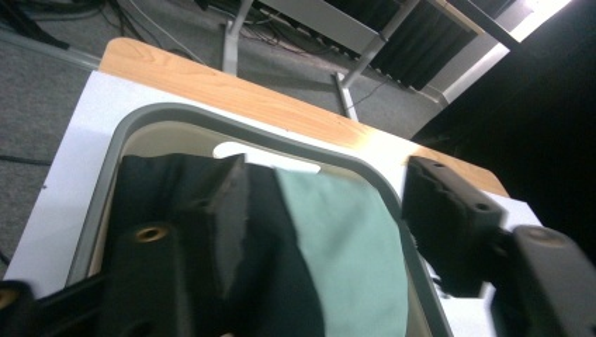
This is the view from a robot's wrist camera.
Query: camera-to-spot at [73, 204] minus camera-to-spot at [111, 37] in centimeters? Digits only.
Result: -99.9
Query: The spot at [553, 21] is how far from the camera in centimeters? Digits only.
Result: 116.6
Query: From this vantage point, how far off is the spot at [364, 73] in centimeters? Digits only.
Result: 226.2
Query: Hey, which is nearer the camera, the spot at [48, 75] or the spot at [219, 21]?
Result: spot at [48, 75]
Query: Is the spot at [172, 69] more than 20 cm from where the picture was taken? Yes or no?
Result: Yes.
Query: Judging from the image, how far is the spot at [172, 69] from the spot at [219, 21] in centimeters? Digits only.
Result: 150.2
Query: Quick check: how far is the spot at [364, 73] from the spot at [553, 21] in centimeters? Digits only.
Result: 120.5
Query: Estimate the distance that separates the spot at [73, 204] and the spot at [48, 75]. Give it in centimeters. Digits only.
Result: 107.2
